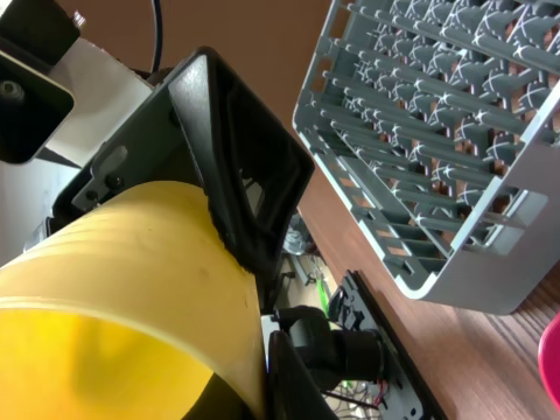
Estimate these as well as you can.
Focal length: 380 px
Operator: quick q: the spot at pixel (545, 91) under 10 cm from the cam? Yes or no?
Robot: no
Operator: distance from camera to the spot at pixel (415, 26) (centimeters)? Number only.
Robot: 50.0
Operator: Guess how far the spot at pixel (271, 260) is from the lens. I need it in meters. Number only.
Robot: 0.106
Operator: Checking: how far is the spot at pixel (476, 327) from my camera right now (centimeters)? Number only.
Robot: 39.8
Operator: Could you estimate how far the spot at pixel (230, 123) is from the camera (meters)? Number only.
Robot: 0.123
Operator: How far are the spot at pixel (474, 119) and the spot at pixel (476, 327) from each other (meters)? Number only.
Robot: 0.222
